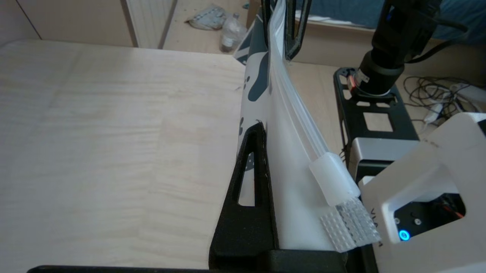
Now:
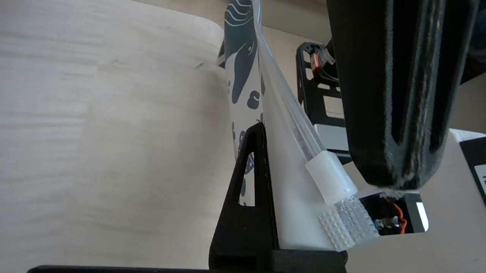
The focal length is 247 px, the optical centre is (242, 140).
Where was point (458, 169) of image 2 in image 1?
[482, 147]
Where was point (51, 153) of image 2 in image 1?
[140, 149]
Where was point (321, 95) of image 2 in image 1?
[360, 112]
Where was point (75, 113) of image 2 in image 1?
[154, 125]
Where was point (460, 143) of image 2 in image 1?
[478, 123]
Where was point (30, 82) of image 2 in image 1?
[129, 108]
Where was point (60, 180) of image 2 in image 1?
[145, 166]
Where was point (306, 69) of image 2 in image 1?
[344, 91]
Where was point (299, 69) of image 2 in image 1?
[337, 92]
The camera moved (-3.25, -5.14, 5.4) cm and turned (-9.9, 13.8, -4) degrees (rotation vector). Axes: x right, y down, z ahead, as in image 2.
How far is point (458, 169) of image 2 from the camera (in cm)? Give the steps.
Match in image 1: (482, 147)
Lens distortion: too large to triangulate
Depth ~ 22.6 cm
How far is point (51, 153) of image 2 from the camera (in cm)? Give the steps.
Match in image 1: (140, 149)
Lens distortion: small
Without the rotation = (140, 149) rotated by (9.9, -13.8, 4) degrees = (60, 93)
Shift in y = 93 - 153 = -60 px
Pixels from centre = 93 - 140 = -47 px
Depth = (focal length * move down - pixels from centre * move ahead) / shift = (247 * (-5.14) - (-47) * 5.4) / (-60) = (-1269.58 - (-253.8)) / (-60) = -1015.78 / (-60) = 16.9 cm
